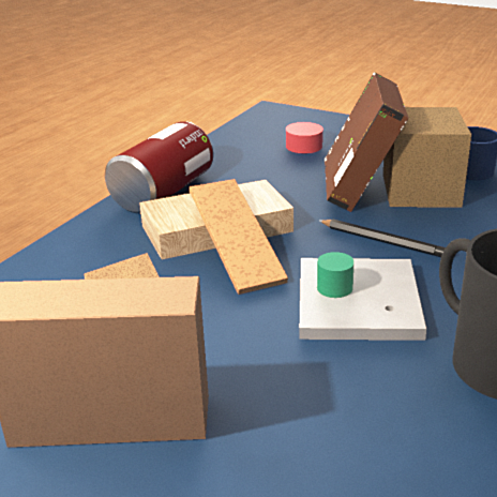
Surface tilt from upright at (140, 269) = 51°
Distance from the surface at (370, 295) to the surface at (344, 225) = 13.5cm
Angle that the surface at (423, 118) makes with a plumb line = 90°
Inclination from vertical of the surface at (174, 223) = 90°
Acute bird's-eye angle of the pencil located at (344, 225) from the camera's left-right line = 32°
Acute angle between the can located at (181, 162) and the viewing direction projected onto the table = 30°
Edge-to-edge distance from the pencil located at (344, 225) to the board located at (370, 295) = 3.3cm
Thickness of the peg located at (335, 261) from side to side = 3.2cm
